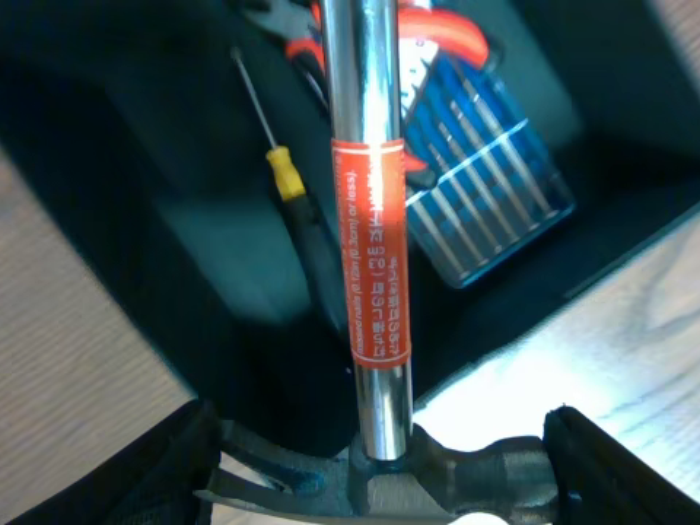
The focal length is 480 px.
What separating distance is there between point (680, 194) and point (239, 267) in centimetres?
18.4

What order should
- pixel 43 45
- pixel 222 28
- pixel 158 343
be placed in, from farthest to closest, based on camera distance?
pixel 222 28 → pixel 43 45 → pixel 158 343

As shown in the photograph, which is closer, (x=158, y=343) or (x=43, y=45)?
(x=158, y=343)

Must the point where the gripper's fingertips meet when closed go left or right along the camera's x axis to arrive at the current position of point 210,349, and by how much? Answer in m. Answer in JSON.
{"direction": "left", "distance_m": 0.060}

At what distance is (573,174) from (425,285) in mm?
90

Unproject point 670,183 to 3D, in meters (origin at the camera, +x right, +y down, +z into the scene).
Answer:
(0.128, -0.032, 0.178)

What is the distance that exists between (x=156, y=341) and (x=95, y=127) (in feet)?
0.36

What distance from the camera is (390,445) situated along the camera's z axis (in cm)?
8.3

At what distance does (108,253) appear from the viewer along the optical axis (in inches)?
6.36

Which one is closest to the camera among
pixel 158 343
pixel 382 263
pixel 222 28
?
pixel 382 263

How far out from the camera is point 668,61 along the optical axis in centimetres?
14.8

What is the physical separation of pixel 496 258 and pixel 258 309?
0.376 feet

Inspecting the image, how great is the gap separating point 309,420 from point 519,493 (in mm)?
144

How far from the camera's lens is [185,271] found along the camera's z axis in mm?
216

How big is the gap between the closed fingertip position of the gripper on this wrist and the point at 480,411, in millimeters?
154

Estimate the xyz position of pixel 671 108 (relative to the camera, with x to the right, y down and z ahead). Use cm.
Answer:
(11.4, -5.5, 15.8)

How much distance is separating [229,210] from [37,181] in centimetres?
8.6

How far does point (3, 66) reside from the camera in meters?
0.17

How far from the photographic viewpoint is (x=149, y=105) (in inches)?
8.73

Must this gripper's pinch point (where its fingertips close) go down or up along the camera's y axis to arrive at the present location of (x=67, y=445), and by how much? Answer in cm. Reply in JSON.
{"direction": "down", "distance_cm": 5.2}

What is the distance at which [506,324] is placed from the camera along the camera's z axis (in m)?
0.16

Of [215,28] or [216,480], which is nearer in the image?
[216,480]

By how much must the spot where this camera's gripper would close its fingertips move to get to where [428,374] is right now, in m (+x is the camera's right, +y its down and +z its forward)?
(0.021, 0.005, 0.071)

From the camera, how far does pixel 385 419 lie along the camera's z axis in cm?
8.2

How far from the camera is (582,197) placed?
0.726 feet

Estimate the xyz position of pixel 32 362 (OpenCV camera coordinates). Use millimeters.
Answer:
(-146, 46, 230)

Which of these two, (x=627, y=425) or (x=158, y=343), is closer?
(x=158, y=343)
